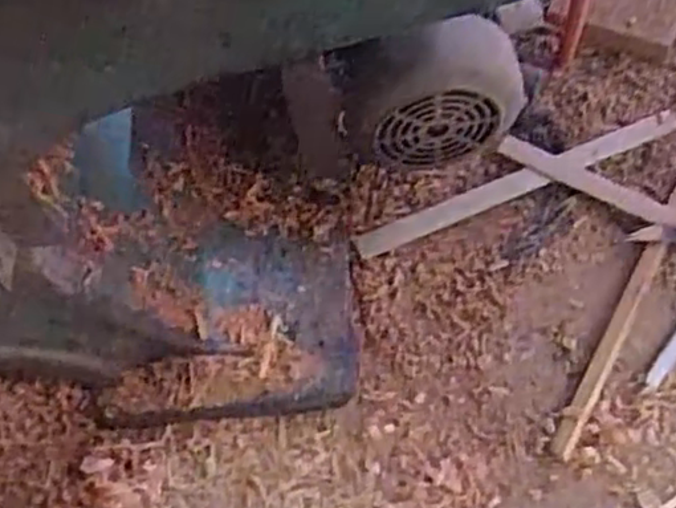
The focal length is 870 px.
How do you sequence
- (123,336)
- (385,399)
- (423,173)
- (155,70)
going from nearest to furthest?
(155,70), (123,336), (385,399), (423,173)

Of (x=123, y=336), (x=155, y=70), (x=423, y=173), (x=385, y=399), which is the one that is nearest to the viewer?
(x=155, y=70)

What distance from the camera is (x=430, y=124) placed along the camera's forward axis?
98.7 centimetres

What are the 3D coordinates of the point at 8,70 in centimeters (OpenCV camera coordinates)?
(-22.2, -12.3, 59.1)

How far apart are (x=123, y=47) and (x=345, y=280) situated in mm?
546

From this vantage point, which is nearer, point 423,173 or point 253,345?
point 253,345

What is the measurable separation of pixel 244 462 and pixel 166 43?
58.0 cm

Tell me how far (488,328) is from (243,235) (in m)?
0.333

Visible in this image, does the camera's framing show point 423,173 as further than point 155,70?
Yes

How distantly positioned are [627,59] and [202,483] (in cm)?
87.2

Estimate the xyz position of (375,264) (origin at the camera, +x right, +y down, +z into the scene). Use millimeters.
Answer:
(50, 14, 1152)

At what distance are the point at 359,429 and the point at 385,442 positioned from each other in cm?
3.4

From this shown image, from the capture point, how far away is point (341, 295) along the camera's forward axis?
106.7 centimetres

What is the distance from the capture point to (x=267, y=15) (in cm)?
56.3

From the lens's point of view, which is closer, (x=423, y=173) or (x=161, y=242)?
(x=161, y=242)

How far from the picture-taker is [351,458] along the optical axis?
40.20 inches

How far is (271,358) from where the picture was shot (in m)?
1.006

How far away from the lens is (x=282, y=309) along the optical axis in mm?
1042

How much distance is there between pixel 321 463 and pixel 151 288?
28.5 cm

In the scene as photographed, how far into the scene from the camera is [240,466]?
3.336 feet

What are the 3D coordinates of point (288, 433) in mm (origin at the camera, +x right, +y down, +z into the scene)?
(-59, 212, 1028)

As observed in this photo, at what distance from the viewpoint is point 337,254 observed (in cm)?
109.7

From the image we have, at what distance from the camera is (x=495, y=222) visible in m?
1.177
